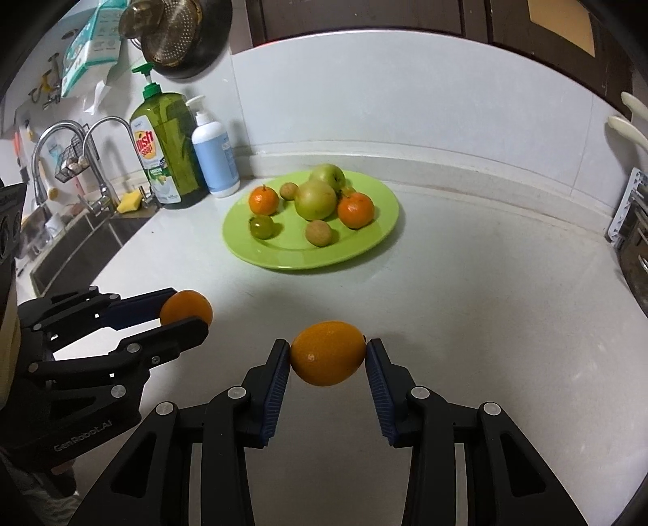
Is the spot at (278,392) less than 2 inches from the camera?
No

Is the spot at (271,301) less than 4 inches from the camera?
No

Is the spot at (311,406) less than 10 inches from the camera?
Yes

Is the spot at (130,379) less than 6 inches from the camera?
Yes

